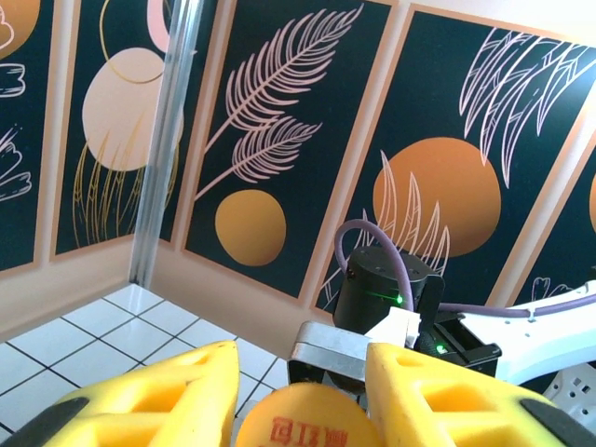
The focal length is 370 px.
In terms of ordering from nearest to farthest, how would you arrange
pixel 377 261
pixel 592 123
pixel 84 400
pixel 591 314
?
pixel 84 400
pixel 377 261
pixel 591 314
pixel 592 123

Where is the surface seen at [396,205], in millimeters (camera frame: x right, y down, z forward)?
(196, -40, 722)

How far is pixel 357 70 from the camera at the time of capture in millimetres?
695

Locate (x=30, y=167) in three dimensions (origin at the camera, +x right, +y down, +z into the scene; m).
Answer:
(-0.434, -0.095, 0.596)

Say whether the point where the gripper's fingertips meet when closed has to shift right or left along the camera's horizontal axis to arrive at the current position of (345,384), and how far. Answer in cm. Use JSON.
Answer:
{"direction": "right", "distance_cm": 2.2}

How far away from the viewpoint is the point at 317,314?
0.824 metres

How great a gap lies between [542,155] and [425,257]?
0.876 feet

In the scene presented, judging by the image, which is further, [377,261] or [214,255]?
[214,255]

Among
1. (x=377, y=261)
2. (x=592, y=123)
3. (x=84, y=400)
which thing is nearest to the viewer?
(x=84, y=400)

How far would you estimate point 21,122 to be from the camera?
1.831ft

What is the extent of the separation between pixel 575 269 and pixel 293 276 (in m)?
0.532

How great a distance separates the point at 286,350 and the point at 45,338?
482 millimetres

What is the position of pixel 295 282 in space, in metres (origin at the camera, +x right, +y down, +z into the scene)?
(-0.001, 0.127, 0.825)

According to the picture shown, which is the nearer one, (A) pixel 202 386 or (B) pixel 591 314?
(A) pixel 202 386

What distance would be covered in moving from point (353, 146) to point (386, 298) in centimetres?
52.5

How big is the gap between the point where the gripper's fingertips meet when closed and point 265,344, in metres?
0.820

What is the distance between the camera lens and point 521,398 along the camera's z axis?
0.064m

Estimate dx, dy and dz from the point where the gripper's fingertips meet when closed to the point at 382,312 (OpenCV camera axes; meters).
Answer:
(0.057, 0.024, 0.155)

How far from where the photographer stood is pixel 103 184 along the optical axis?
75.1cm

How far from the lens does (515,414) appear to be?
0.059 m

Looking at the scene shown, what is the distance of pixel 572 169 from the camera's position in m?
0.616

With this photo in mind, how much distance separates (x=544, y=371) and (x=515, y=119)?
1.519 feet

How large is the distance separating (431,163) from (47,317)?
79.2cm

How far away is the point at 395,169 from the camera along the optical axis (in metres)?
0.709

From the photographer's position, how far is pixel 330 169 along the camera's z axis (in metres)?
0.751

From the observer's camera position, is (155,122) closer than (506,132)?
No

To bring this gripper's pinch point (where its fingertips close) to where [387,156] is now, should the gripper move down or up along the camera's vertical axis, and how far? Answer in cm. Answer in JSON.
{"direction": "up", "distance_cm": 16.6}
